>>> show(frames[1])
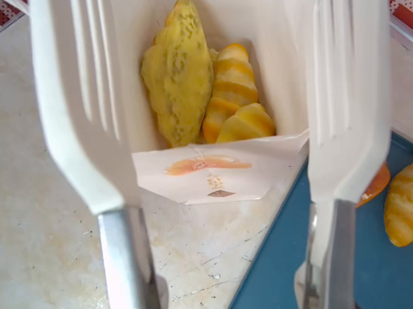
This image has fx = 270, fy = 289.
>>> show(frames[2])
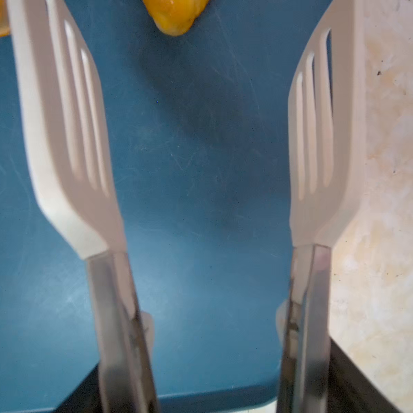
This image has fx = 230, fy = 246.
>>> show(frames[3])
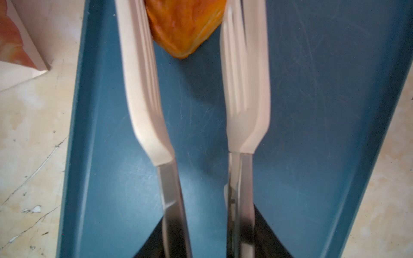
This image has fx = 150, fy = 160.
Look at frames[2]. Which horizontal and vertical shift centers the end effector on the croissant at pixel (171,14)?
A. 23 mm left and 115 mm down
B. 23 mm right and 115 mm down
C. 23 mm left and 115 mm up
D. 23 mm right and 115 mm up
C
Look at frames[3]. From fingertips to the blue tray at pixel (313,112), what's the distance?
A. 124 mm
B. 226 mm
A
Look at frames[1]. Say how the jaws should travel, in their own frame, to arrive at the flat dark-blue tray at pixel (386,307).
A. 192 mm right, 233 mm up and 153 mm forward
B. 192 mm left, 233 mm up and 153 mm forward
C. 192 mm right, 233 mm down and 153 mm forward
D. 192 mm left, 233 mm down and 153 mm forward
C
